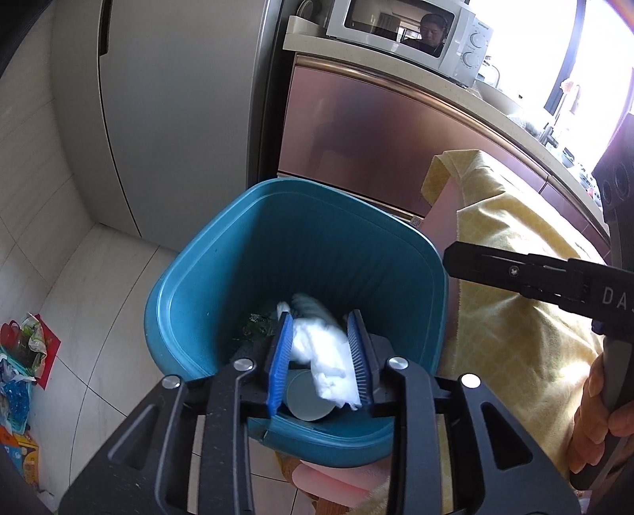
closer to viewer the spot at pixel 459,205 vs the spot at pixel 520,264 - the spot at pixel 520,264
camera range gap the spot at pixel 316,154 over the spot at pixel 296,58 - 0.174 m
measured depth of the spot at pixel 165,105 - 0.396 m
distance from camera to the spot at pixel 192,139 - 0.468 m
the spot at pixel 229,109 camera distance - 0.410 m
